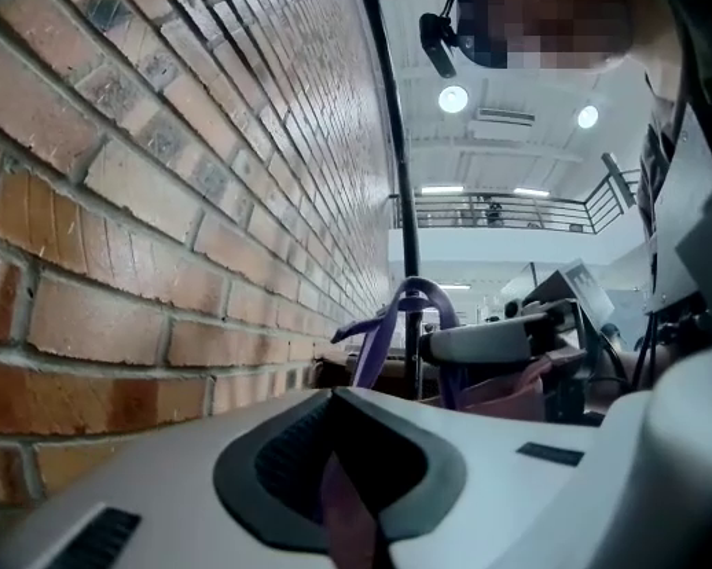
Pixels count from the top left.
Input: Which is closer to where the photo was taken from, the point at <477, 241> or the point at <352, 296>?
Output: Of the point at <477, 241> and the point at <352, 296>, the one in front from the camera's view is the point at <352, 296>.
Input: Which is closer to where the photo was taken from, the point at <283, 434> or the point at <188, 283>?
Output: Of the point at <283, 434> and the point at <188, 283>, the one in front from the camera's view is the point at <283, 434>.
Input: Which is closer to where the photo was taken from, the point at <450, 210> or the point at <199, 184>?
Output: Of the point at <450, 210> and the point at <199, 184>, the one in front from the camera's view is the point at <199, 184>.
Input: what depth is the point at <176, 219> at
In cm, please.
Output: Seen from the camera, the point at <176, 219> lies at a depth of 16.0 cm.
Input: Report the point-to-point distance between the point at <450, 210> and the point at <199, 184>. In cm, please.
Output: The vector from the point at <450, 210> to the point at <199, 184> has a length of 500.6 cm.
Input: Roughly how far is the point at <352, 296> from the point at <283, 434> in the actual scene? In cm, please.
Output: The 3D distance between the point at <352, 296> and the point at <283, 434> comes to 89.0 cm.
